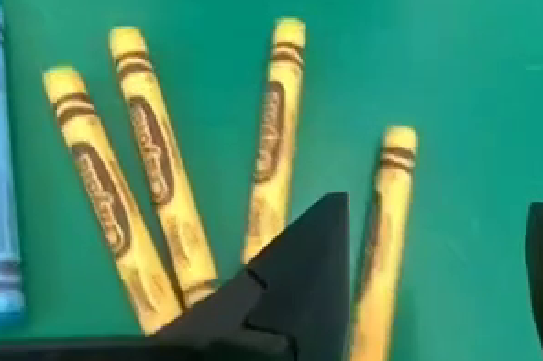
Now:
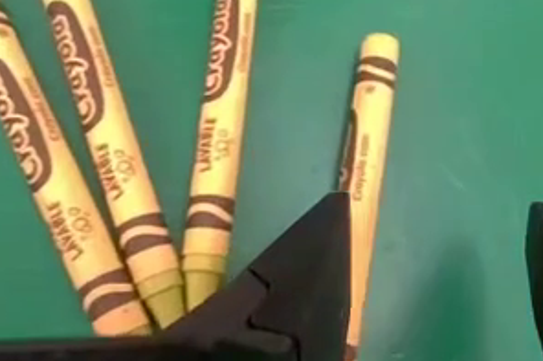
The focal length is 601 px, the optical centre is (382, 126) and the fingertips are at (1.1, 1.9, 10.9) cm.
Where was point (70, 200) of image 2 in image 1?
[146, 267]
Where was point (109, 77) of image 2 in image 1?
[177, 162]
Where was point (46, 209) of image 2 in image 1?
[127, 275]
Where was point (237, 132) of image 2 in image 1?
[282, 212]
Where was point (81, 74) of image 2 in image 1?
[155, 159]
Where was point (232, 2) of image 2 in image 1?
[278, 98]
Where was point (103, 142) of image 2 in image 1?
[172, 216]
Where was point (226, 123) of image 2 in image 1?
[273, 203]
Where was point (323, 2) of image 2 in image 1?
[353, 98]
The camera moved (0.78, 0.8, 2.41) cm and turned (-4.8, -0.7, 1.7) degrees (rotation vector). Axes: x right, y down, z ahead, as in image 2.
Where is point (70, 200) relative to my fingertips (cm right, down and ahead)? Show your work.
Same point in image 1: (146, 267)
Lens distortion: small
With the camera's turn undone = (146, 267) rotated by (4.8, 0.7, -1.7) degrees = (162, 221)
Shift in x = 162 − 70 = 92 px
Pixels from centre = 162 − 382 = -220 px
Depth = (focal length × move right − pixels from centre × move ahead) / shift = (601 × 0.78 − (-220) × 2.41) / 92 = (468.78 − (-530.2)) / 92 = 998.98 / 92 = 10.9 cm
Right of the camera = (x − centre x) × depth / focal length = (70 − 382) × 10.9 / 601 = -5.7 cm
Down from the camera = (y − centre y) × depth / focal length = (200 − 126) × 10.9 / 601 = 1.3 cm
Offset = (right, down, depth) − fingertips = (-5.7, 1.3, 10.9) − (1.1, 1.9, 10.9) = (-6.8, -0.6, 0.0) cm
If I closed now, would that point be between the fingertips? no
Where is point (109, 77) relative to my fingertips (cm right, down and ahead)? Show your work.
Same point in image 1: (177, 162)
Lens distortion: small
With the camera's turn undone = (177, 162) rotated by (4.8, 0.7, -1.7) degrees = (186, 117)
Shift in x = 186 − 109 = 77 px
Pixels from centre = 186 − 382 = -196 px
Depth = (focal length × move right − pixels from centre × move ahead) / shift = (601 × 0.78 − (-196) × 2.41) / 77 = (468.78 − (-472.36)) / 77 = 941.14 / 77 = 12.2 cm
Right of the camera = (x − centre x) × depth / focal length = (109 − 382) × 12.2 / 601 = -5.5 cm
Down from the camera = (y − centre y) × depth / focal length = (77 − 126) × 12.2 / 601 = -1.0 cm
Offset = (right, down, depth) − fingertips = (-5.5, -1.0, 12.2) − (1.1, 1.9, 10.9) = (-6.6, -2.9, 1.3) cm
If I closed now, would that point be between the fingertips? no
